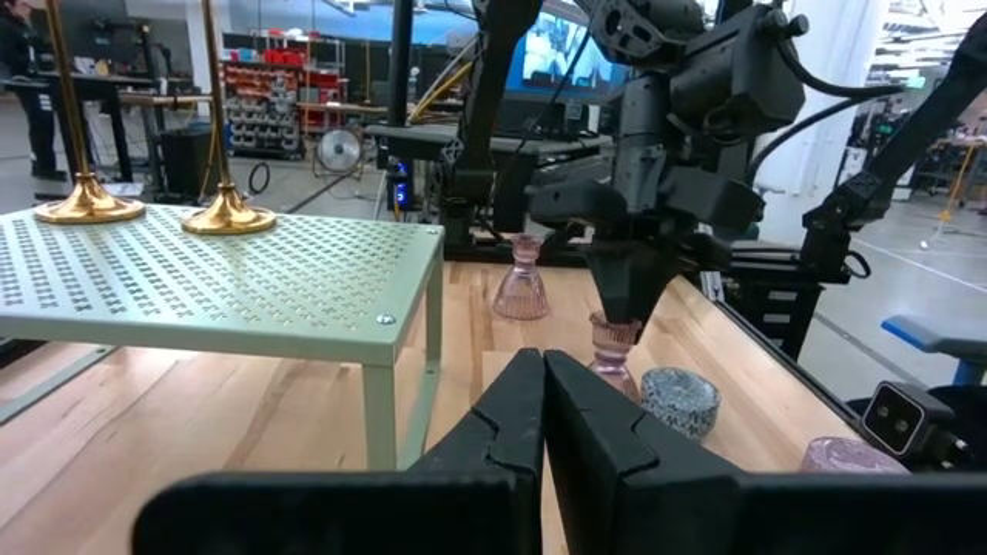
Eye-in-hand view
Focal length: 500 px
After going 20 centimeters forward, am I still short of the gold holder at (90, 207)? Return a boolean.
Answer: True
Tell me whether the gold holder at (90, 207) is left or right of the end effector. Reply in plain English.
Answer: Pretty sure it's left.
